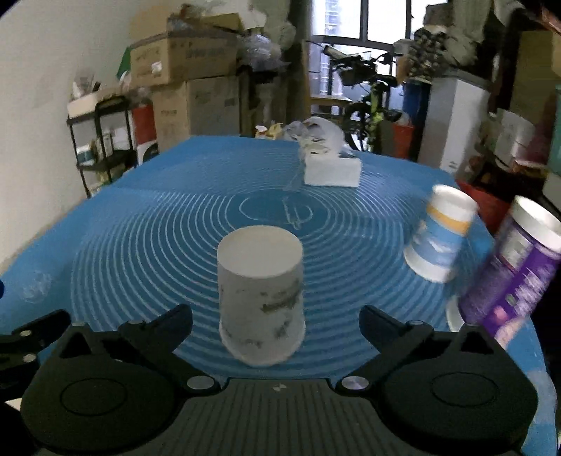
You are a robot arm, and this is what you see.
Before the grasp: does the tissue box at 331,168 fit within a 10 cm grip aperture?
yes
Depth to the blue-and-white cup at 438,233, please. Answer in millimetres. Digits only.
222
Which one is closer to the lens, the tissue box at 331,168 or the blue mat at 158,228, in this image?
blue mat
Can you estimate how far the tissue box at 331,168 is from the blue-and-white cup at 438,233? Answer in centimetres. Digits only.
21
